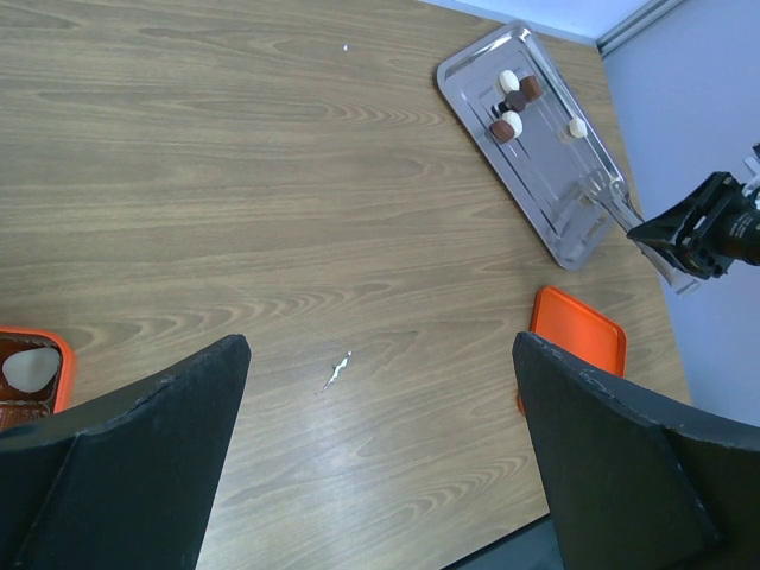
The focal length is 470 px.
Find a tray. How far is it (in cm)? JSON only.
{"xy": [544, 169], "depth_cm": 70.4}
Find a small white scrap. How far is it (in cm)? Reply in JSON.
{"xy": [507, 80], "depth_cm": 68.7}
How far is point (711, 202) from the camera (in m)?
0.535
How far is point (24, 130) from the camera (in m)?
0.381
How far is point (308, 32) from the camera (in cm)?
54.2
